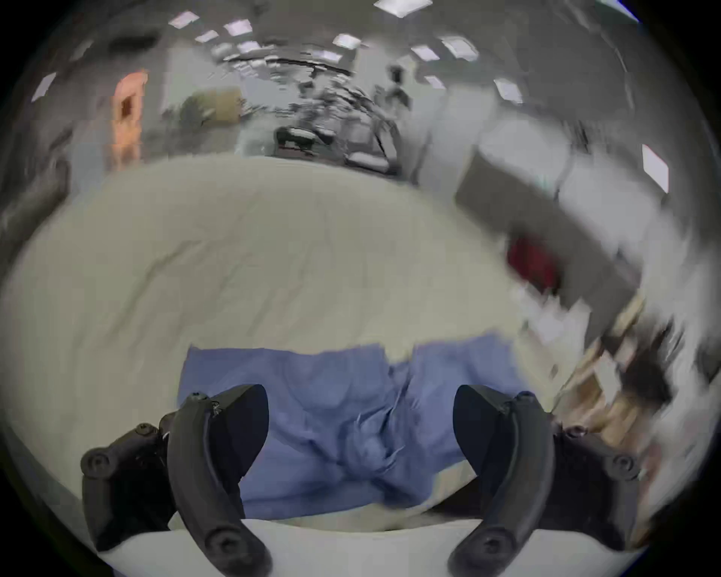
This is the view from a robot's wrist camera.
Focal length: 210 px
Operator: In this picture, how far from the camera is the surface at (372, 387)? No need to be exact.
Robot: Maybe 23 cm.
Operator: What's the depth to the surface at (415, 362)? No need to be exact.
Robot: The surface at (415, 362) sits about 29 cm away.
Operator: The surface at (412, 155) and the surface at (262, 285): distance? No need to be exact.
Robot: That's roughly 383 cm.
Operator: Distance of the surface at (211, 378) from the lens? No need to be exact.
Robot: 17 cm.
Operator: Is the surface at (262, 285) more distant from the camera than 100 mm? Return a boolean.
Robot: true
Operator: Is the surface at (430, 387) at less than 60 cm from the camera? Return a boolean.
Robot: true
